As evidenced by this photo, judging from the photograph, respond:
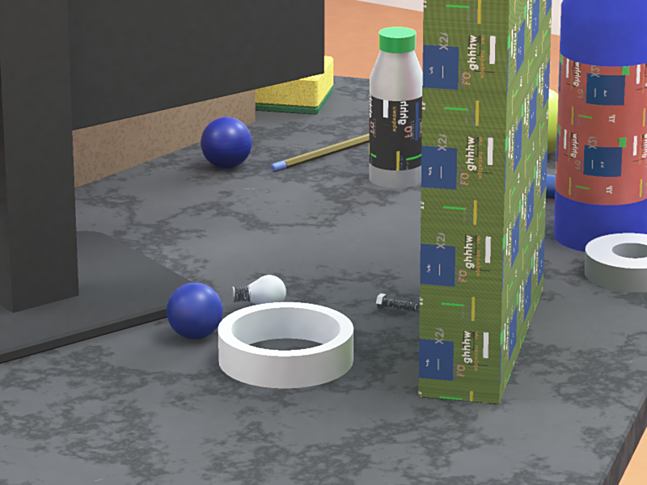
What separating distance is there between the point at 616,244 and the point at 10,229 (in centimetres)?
45.7

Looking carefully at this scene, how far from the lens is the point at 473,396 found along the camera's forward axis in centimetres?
174.7

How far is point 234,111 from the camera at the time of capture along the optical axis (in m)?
2.266

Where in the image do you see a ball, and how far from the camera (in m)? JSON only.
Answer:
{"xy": [194, 310], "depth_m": 1.825}

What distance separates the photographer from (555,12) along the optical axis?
4.846 metres

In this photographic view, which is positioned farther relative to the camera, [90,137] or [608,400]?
[90,137]

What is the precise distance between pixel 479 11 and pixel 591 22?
30.3 centimetres

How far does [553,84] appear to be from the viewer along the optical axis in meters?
4.583

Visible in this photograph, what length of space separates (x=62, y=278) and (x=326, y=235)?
0.245 m

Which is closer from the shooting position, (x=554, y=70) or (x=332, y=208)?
(x=332, y=208)

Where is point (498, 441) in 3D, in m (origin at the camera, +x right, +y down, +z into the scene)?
(0.113, 0.129, 1.693)

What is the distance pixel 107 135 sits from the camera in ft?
7.052

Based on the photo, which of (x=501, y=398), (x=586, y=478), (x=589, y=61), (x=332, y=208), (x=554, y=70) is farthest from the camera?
(x=554, y=70)

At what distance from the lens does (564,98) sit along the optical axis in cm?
197.4

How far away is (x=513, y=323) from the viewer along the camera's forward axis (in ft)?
5.844

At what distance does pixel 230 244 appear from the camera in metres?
2.017

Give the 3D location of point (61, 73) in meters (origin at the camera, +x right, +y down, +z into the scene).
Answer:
(-0.184, -0.119, 1.830)

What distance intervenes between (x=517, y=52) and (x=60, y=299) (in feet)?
1.328
